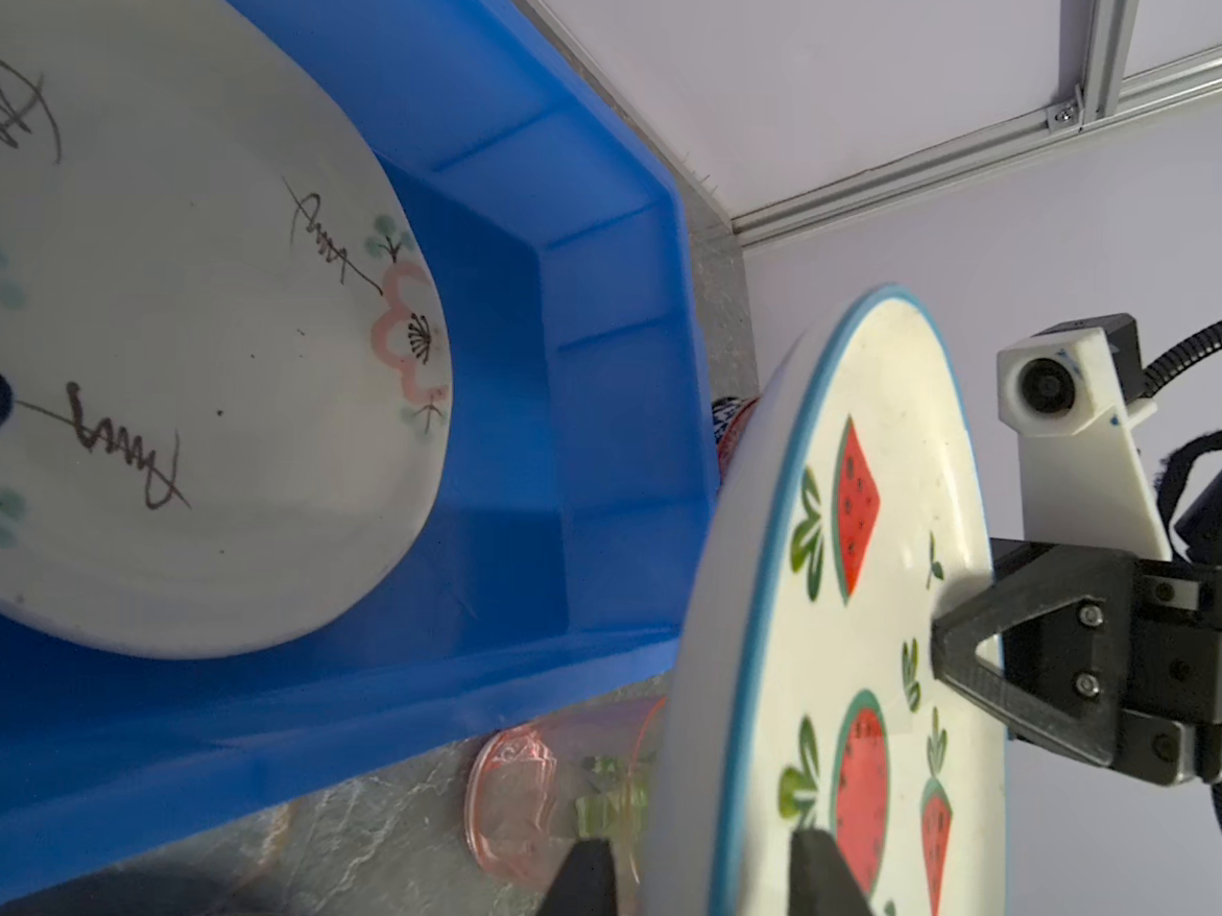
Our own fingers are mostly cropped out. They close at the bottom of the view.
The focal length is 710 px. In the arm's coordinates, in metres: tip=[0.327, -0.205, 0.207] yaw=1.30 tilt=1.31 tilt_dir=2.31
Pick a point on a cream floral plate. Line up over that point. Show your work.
Cream floral plate: pixel (55, 273)
Spot straight below the gripper: (4, 887)
Gap right in the image ≈ -0.042 m (measured in the arm's xy plane; from this camera angle, the point appears right of the landing spot)
Gap up in the image ≈ 0.136 m
Image right, in the arm's axes = (cos(yaw), sin(yaw)) = (cos(1.30), sin(1.30)) = (0.267, 0.964)
Image up, in the arm's axes = (-sin(yaw), cos(yaw)) = (-0.964, 0.267)
Move = gap right * image right + gap up * image up = -0.042 * (0.267, 0.964) + 0.136 * (-0.964, 0.267) = (-0.142, -0.004) m
Goal = tip + move = (0.327, -0.205) + (-0.142, -0.004) = (0.185, -0.209) m
Distance to move = sqrt((-0.142)^2 + (-0.004)^2) = 0.142 m
Lined up to begin with (within 0.02 m)? 0.142 >= 0.02, so no
